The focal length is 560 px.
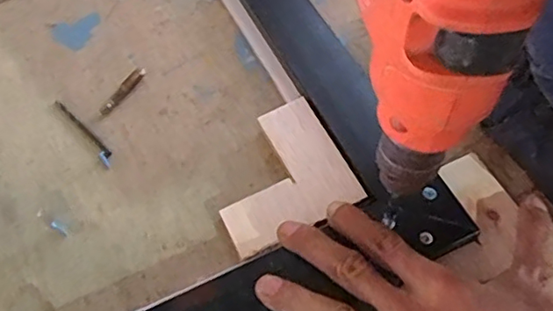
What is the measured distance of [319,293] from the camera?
30.9 centimetres

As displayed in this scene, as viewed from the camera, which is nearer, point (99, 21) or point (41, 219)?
point (41, 219)

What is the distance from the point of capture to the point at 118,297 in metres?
0.344

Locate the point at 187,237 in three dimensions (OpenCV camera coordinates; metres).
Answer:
(-0.058, 0.053, 0.365)

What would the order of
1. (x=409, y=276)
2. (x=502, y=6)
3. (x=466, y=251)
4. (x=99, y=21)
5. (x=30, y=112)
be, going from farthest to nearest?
(x=99, y=21) → (x=30, y=112) → (x=466, y=251) → (x=409, y=276) → (x=502, y=6)

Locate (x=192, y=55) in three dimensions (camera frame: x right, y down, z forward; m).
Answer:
(-0.067, -0.079, 0.448)

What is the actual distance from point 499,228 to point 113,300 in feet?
0.800

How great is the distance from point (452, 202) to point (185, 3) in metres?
0.276

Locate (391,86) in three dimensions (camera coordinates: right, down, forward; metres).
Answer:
(0.048, -0.029, 0.234)

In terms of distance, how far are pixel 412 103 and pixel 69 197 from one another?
10.02 inches

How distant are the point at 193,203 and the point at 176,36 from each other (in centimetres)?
15.5

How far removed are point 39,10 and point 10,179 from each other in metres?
0.164

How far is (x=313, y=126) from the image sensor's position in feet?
1.282

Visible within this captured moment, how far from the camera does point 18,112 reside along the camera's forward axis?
42.4cm

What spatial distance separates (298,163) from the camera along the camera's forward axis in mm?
379

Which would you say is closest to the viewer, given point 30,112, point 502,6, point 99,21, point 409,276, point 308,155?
point 502,6

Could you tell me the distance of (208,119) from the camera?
0.415 metres

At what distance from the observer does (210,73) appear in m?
0.438

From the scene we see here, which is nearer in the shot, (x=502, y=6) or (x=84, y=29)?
(x=502, y=6)

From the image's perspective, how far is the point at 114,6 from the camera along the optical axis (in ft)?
1.574

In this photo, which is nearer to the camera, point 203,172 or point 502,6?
point 502,6

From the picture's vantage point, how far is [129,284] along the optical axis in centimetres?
34.9

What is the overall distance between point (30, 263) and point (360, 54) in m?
0.284
